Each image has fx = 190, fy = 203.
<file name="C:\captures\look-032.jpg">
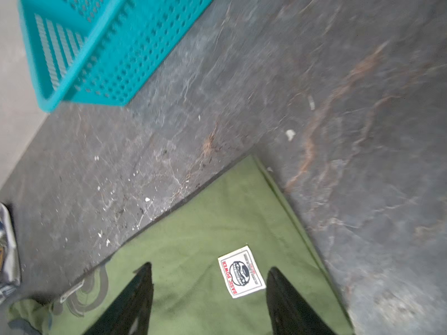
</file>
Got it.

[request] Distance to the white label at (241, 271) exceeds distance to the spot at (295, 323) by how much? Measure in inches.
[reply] 5in
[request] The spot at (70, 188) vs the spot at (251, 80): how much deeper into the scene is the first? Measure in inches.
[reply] 6in
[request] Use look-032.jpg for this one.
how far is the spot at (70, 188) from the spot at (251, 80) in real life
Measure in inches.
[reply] 15in
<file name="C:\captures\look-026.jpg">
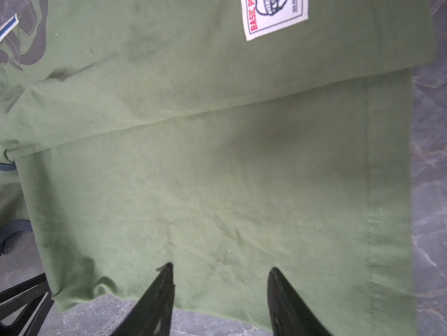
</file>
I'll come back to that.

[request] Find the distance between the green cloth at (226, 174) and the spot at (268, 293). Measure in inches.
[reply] 3in
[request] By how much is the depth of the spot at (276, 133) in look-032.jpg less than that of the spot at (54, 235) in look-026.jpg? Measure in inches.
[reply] 2in
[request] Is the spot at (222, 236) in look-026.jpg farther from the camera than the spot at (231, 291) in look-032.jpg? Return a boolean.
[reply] false
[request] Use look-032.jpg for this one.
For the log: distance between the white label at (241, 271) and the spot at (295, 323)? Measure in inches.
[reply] 6in
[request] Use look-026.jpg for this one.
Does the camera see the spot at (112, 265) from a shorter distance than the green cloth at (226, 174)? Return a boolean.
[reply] false
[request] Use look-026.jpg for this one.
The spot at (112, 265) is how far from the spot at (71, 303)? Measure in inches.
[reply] 3in
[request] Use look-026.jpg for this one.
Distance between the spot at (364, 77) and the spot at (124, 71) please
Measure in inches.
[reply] 7in
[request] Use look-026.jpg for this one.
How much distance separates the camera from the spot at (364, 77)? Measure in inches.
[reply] 5in
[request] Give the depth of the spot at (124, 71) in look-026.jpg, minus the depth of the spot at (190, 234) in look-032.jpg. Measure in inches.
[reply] -2in
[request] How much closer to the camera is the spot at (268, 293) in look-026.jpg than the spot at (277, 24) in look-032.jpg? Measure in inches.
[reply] 5in
